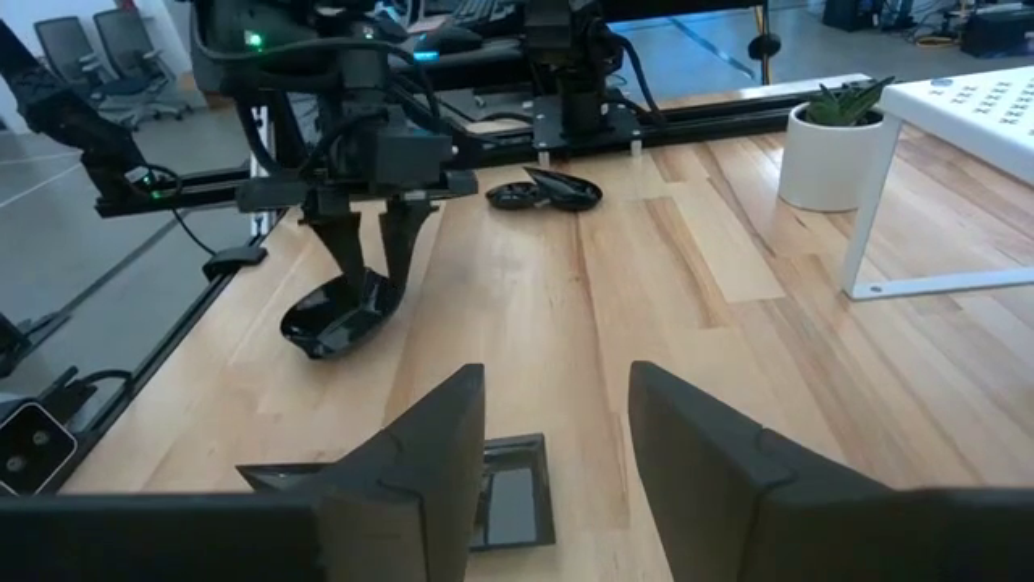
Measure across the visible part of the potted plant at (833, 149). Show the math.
Real size ≈ 9.7 cm
Edge pixels: (828, 210), (839, 92)
Size in the image = √((839 − 828)² + (210 − 92)²) = 119 px
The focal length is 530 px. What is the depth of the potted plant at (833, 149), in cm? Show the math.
Depth = focal length × real size / size in the image = 530 × 9.7 / 119 = 43.2 cm
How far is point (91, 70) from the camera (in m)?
4.242
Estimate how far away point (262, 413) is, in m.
0.348
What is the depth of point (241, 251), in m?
0.536
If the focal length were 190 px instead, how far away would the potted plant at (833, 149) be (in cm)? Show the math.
Depth = focal length × real size / size in the image = 190 × 9.7 / 119 = 15.5 cm
